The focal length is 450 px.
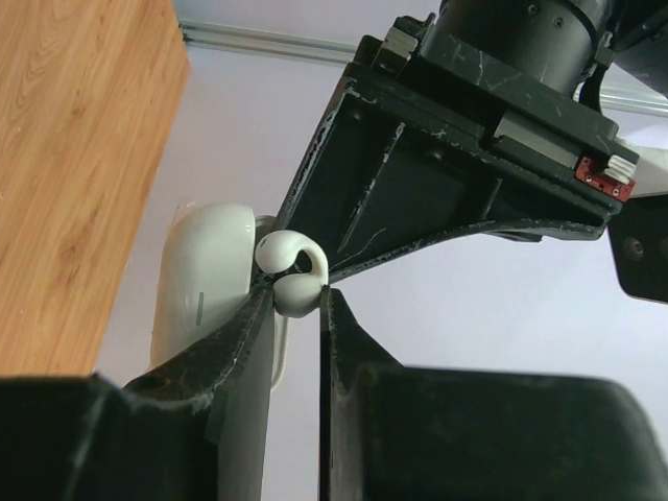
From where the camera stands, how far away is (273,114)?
2.592 feet

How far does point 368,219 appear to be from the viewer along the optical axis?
15.7 cm

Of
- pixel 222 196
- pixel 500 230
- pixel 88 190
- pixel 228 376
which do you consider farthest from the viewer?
pixel 222 196

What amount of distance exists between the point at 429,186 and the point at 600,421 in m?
0.129

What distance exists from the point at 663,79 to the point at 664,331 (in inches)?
26.13

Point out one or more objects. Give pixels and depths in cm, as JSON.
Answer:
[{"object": "white earbud", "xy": [297, 295], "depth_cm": 13.9}]

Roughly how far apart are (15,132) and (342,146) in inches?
15.19

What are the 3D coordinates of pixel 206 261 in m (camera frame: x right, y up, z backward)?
(-0.038, -0.003, -0.130)

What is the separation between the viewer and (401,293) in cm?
69.4

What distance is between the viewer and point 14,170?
0.397m

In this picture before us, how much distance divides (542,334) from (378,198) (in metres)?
0.629

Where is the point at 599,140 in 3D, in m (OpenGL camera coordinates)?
(0.082, 0.034, -0.143)

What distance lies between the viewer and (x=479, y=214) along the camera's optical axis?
157 mm

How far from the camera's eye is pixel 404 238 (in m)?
0.160

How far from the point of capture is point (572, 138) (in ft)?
0.470

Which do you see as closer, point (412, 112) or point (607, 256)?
point (412, 112)

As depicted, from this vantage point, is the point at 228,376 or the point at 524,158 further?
the point at 524,158

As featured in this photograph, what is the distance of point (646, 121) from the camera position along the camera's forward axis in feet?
2.692
